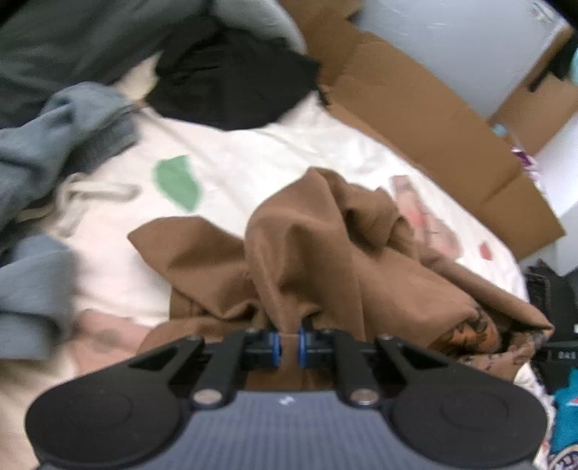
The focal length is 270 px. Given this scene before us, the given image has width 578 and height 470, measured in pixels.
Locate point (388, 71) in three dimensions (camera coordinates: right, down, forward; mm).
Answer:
(241, -450, 518)

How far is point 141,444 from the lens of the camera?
1.46 inches

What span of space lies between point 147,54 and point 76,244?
0.335 m

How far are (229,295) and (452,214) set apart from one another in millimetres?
506

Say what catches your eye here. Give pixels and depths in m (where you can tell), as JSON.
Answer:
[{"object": "black garment", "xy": [235, 79], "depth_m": 0.339}, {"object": "crumpled brown garment", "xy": [299, 253]}]

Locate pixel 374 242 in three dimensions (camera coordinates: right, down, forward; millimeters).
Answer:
(50, -6, 157)

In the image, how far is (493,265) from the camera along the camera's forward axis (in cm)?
47.0

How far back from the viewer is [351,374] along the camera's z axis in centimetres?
6.8

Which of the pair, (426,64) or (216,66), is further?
(426,64)

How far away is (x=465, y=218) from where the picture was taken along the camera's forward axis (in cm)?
50.6

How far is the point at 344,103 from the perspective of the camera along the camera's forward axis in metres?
0.639

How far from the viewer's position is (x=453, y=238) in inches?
17.16

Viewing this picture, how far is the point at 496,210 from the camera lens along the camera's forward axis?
0.547m

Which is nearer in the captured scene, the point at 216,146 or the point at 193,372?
the point at 193,372

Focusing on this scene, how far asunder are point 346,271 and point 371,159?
37.3 cm

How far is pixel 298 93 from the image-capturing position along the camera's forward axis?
0.381 m

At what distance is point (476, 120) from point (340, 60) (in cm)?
37.3

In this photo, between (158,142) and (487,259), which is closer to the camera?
(158,142)
